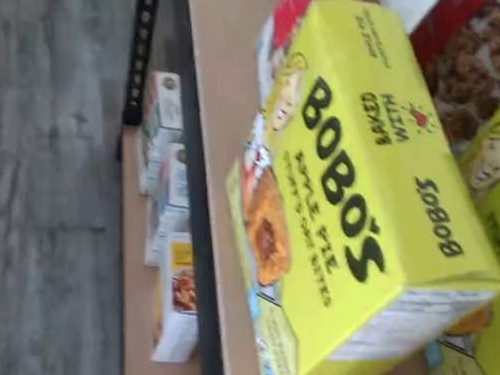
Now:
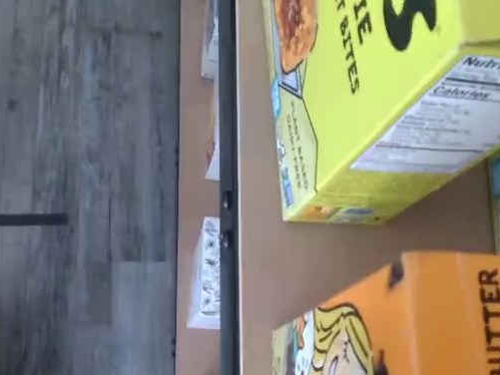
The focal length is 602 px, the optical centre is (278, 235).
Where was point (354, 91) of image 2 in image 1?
[326, 305]
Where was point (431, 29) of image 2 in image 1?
[382, 272]
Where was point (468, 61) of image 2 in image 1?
[409, 293]
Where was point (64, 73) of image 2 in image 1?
[9, 270]
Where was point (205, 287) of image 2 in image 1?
out of view
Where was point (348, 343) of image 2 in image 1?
out of view
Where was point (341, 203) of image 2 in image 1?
out of view
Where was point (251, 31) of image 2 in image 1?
[226, 251]
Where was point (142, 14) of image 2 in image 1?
[86, 212]
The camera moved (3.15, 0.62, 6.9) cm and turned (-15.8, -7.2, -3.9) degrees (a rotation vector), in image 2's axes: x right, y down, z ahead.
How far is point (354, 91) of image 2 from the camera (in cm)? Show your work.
In image 1: (326, 305)
Lens distortion: small
With the camera's turn undone = (326, 305) rotated by (15.8, 7.2, 3.9) degrees = (405, 143)
Parallax in y = 143 - 91 = 52 px
Pixels from centre = 143 - 235 = -92 px
Depth = (focal length * move down - pixels from centre * move ahead) / parallax = (602 * 0.62 - (-92) * 6.9) / 52 = (373.24 - (-634.8)) / 52 = 1008.04 / 52 = 19.4 cm
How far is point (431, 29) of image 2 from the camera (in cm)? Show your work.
In image 1: (382, 272)
Lens distortion: small
With the camera's turn undone = (382, 272) rotated by (15.8, 7.2, 3.9) degrees = (468, 113)
Parallax in y = 113 - 29 = 84 px
Pixels from centre = 113 - 235 = -122 px
Depth = (focal length * move down - pixels from centre * move ahead) / parallax = (602 * 0.62 - (-122) * 6.9) / 84 = (373.24 - (-841.8)) / 84 = 1215.04 / 84 = 14.5 cm
